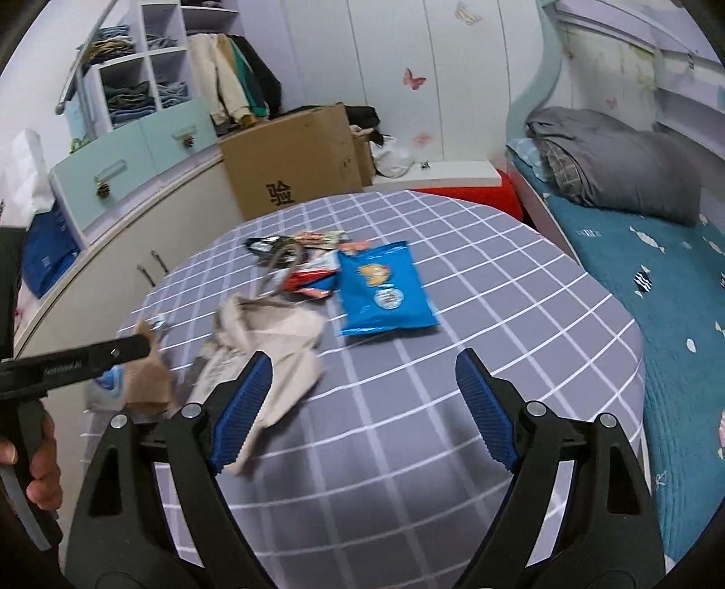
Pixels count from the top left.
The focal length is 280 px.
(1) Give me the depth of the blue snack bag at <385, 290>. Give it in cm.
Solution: Approximately 21.2 centimetres.
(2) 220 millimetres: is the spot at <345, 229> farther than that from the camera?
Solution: Yes
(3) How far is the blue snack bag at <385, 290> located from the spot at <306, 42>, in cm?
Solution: The distance is about 165.1 centimetres.
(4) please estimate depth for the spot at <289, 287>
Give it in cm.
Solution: About 24.4 centimetres from the camera.
